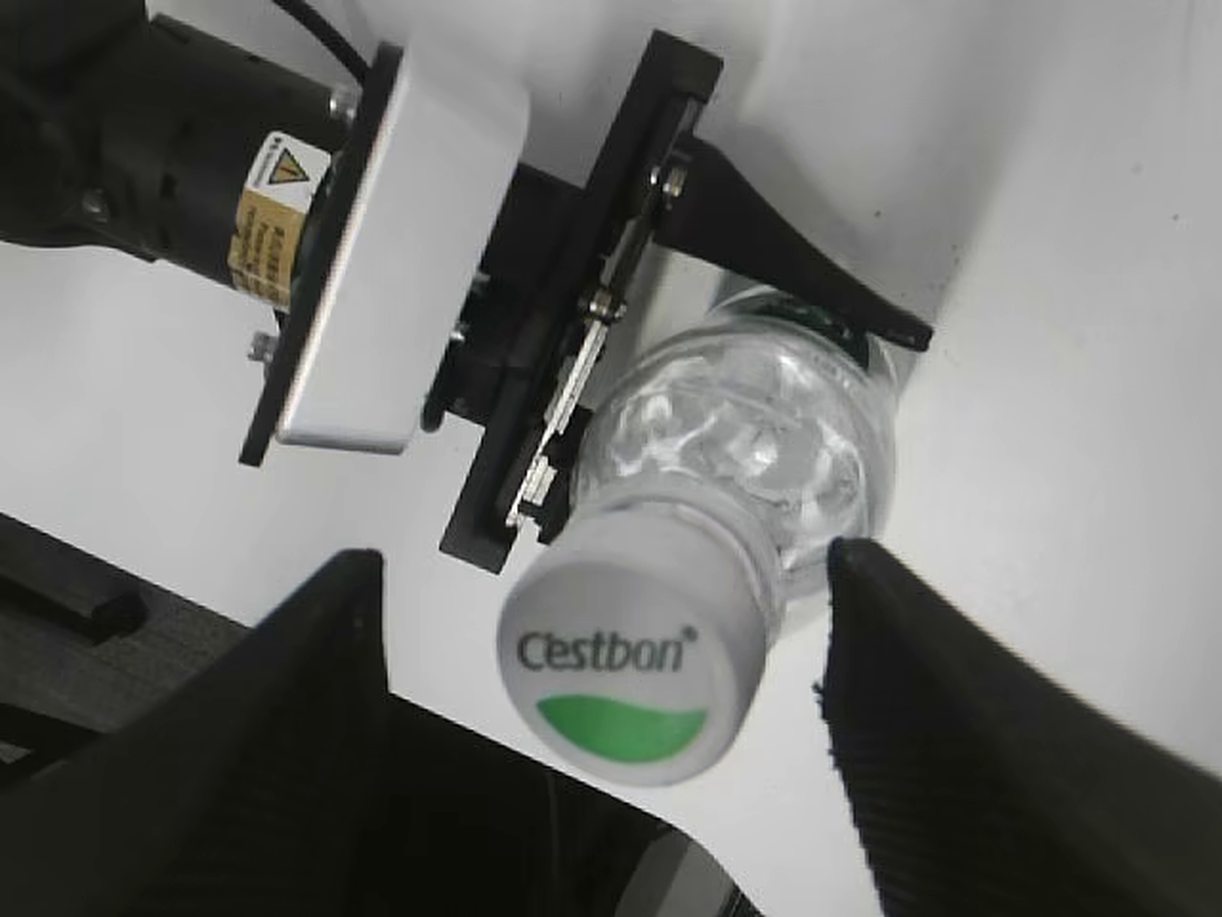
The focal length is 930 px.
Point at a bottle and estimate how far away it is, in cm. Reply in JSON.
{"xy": [739, 449], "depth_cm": 14.7}
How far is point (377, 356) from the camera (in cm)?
15.3
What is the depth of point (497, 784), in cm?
50.5
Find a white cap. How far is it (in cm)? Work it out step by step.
Pixel: (631, 640)
Endpoints: (562, 756), (716, 525)
Size in the image = √((716 - 562)² + (756 - 525)²) = 278 px
Actual size ≈ 3.3 cm
Depth = focal length · actual size / size in the image = 930 · 3.3 / 278 = 11.0 cm
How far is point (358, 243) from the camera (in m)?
0.15
